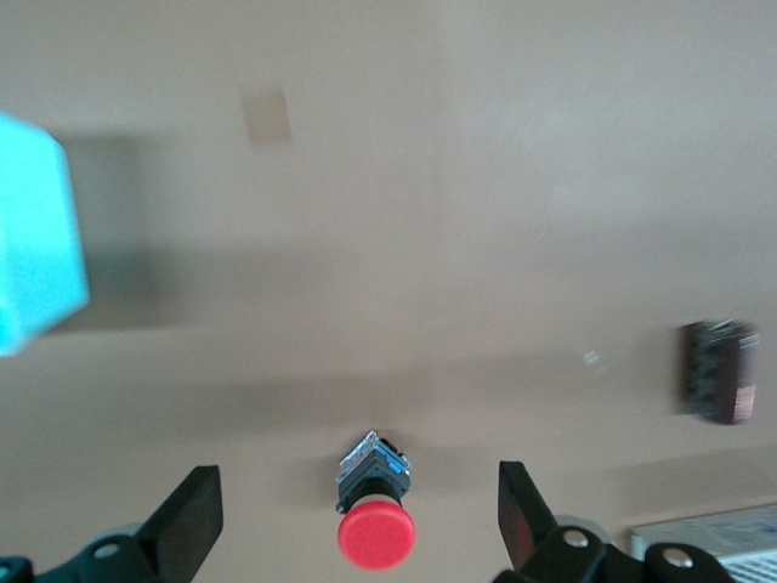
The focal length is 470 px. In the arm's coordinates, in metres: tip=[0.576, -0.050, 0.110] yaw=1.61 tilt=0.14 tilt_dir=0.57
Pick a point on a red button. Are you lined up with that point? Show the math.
Red button: pixel (376, 535)
Going straight down, the gripper lands at: (360, 357)
Offset right in the image ≈ 0.004 m
Offset up in the image ≈ -0.065 m
Image right, in the arm's axes = (cos(yaw), sin(yaw)) = (cos(1.61), sin(1.61)) = (-0.039, 0.999)
Image up, in the arm's axes = (-sin(yaw), cos(yaw)) = (-0.999, -0.039)
Move = offset right * image right + offset up * image up = 0.004 * (-0.039, 0.999) + (-0.065) * (-0.999, -0.039) = (0.065, 0.007) m
Target = tip + move = (0.576, -0.050) + (0.065, 0.007) = (0.641, -0.043) m
Distance to move = sqrt(0.065^2 + 0.007^2) = 0.065 m
Lined up (within 0.02 m)? 0.065 >= 0.02, so no
